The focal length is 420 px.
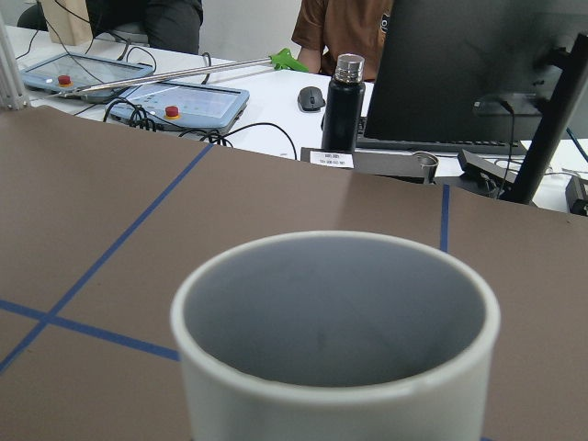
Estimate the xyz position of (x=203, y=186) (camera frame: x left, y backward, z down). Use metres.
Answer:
(0.138, -0.640, -0.048)

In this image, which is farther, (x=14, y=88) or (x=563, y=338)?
(x=14, y=88)

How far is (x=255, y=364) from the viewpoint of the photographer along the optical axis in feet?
0.523

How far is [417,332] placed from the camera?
0.150 metres

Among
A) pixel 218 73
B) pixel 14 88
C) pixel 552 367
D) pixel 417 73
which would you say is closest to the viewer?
pixel 552 367

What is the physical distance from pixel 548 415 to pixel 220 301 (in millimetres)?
389

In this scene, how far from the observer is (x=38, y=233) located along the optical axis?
53.7cm

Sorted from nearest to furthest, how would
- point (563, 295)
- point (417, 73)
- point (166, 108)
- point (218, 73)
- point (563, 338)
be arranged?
point (563, 338), point (563, 295), point (417, 73), point (166, 108), point (218, 73)

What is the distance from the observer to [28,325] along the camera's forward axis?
0.430 meters

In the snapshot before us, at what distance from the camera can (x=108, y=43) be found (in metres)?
1.429

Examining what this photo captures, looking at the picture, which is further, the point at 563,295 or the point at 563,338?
the point at 563,295

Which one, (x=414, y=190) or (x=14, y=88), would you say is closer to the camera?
(x=414, y=190)

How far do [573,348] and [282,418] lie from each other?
0.475m

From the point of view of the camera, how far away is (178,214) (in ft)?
1.920

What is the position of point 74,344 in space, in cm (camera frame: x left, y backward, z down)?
(21.6, -41.6, 12.4)

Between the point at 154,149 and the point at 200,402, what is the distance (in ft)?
2.189

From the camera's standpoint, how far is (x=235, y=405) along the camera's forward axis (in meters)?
0.098

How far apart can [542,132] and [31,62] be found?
4.411 feet

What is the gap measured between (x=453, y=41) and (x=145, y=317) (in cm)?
56.1

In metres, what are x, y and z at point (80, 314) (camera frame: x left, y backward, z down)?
(0.225, -0.445, 0.100)

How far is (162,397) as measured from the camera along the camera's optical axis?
0.381 meters

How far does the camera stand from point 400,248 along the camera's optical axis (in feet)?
0.482

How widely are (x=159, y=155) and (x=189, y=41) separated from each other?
1.047 m
